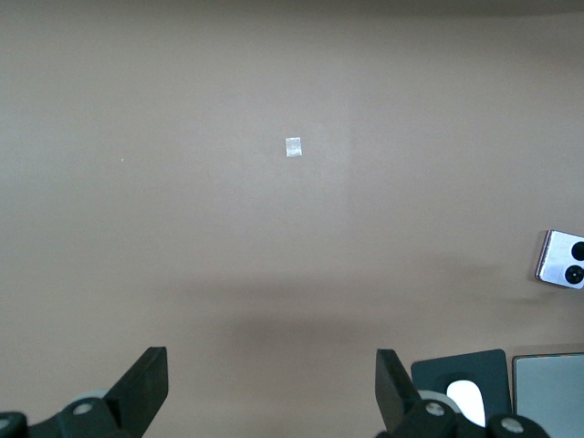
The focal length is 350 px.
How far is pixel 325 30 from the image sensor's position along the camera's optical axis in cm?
56.5

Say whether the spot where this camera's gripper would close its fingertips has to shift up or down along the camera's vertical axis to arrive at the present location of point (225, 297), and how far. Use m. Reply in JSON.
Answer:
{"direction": "down", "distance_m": 0.062}

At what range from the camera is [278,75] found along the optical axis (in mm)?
569

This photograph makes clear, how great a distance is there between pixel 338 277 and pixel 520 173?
34.6 cm

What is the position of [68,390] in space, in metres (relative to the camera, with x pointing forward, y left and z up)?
(0.595, 0.384, -0.284)

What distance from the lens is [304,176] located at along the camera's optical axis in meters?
0.58

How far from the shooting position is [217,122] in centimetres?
57.3

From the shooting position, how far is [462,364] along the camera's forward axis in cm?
59.3

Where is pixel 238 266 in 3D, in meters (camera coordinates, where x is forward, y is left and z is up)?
(0.586, 0.093, -0.073)

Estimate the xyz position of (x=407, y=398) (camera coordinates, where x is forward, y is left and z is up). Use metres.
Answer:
(0.112, -0.036, -0.056)

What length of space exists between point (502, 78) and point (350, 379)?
0.56 m

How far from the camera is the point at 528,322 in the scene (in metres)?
0.59

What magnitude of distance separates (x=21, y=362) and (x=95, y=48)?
1.759ft

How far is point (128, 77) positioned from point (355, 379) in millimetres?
625

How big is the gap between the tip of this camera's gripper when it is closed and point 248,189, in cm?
43.6

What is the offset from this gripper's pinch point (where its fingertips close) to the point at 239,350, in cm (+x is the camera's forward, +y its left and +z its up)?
(42.9, 8.3, -15.3)

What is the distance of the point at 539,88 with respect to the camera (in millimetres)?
571

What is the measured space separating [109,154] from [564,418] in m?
0.88

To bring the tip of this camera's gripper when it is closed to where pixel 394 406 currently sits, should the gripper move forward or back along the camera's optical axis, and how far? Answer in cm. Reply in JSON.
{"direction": "back", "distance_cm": 4.6}

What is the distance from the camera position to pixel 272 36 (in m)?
0.56

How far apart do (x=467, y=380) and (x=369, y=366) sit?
0.17 meters

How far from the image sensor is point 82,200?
22.76 inches
